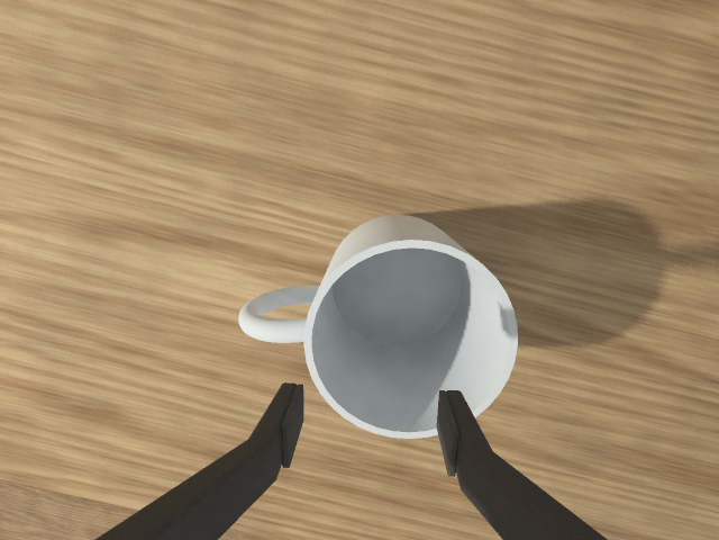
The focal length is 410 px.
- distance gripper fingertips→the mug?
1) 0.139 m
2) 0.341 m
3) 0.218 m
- 1
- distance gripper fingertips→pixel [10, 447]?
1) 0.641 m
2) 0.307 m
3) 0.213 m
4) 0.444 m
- 2
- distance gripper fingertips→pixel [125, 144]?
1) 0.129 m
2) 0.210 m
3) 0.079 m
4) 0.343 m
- 2
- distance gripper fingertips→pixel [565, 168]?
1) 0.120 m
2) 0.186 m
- 2
